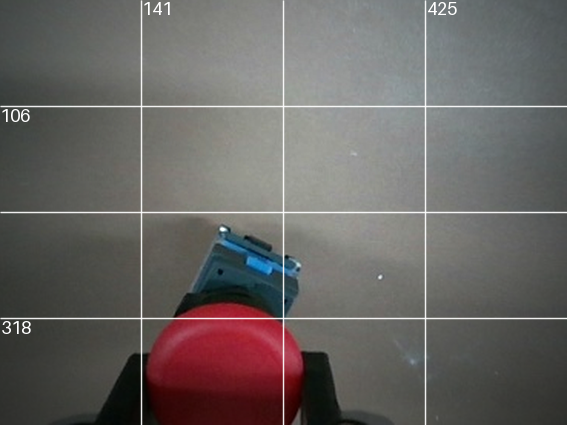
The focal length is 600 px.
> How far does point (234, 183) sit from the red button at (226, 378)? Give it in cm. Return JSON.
{"estimate_cm": 9.7}
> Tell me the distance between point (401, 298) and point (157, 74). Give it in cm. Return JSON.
{"estimate_cm": 12.9}
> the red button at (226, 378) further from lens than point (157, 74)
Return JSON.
{"estimate": false}
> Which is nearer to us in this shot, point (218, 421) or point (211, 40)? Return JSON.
{"estimate": "point (218, 421)"}
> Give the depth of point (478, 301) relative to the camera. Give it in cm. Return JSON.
{"estimate_cm": 24.6}
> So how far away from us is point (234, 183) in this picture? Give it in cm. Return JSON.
{"estimate_cm": 22.6}
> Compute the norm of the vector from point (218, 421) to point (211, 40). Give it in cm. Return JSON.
{"estimate_cm": 13.1}
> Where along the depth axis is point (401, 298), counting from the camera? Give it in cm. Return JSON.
{"estimate_cm": 24.3}
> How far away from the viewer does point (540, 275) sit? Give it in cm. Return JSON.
{"estimate_cm": 24.5}
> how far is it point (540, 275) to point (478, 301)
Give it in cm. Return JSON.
{"estimate_cm": 2.7}
